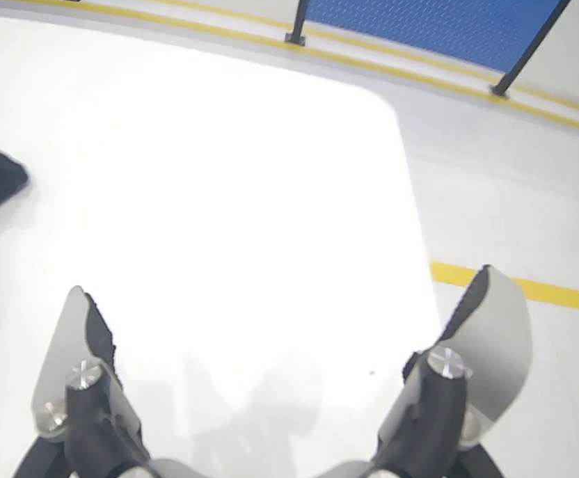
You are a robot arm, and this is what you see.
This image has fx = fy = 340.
Estimate the camera's range to the point at (117, 55). In inches, please.

Approximately 15.0 inches.

Which one is closer to the lens, the point at (30, 15) or the point at (214, 396), in this image?

The closer one is the point at (214, 396).

How far does the point at (133, 357) lie from the point of view of this shot, in inches?

That's 7.4 inches.

